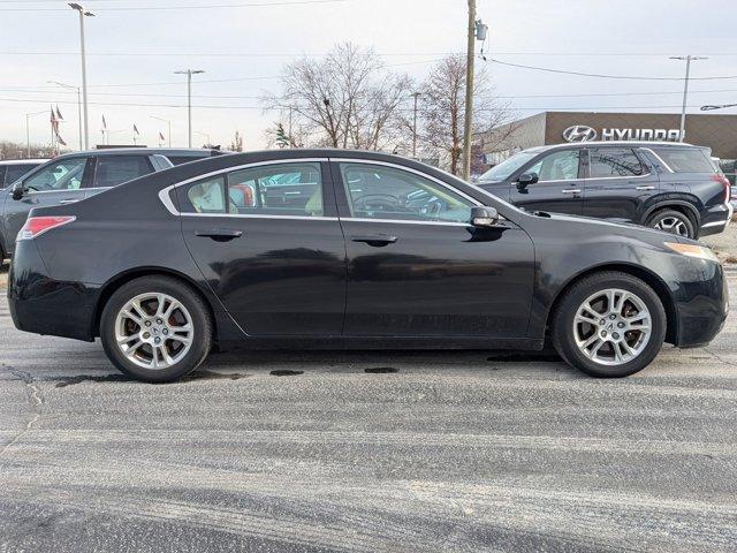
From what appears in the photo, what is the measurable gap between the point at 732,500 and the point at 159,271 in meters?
3.51

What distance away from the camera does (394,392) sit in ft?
13.9

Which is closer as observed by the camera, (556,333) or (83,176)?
(556,333)

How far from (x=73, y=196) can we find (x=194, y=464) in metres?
7.31

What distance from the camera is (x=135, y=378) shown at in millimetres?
4406

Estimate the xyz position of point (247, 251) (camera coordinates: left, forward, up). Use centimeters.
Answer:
(80, 424, 16)

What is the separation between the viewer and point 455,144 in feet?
111

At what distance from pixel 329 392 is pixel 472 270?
4.07 feet

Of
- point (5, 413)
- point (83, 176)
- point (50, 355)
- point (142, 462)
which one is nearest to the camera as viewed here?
point (142, 462)

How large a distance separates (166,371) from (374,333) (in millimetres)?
1442

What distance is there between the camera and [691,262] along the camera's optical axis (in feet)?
14.4

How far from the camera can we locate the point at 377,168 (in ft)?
14.3

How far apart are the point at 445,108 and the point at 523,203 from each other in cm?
2558

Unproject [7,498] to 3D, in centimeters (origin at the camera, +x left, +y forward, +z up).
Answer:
(163, 290, -100)

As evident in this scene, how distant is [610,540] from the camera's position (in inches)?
101

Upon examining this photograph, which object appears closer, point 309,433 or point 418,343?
point 309,433

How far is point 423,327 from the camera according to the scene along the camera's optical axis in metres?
4.30

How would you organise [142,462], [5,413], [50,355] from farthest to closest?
1. [50,355]
2. [5,413]
3. [142,462]

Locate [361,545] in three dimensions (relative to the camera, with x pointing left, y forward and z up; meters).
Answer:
(0.03, 2.53, -1.06)

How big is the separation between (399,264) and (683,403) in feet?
6.51

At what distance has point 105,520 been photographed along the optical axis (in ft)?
8.92

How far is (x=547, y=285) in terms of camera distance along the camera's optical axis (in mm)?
4266

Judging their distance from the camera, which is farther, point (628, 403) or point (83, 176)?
point (83, 176)
